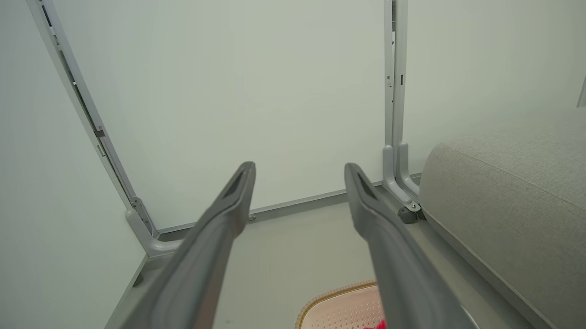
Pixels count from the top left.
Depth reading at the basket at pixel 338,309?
0.466 m

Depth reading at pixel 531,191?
0.396 m

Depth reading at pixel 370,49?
0.747 m

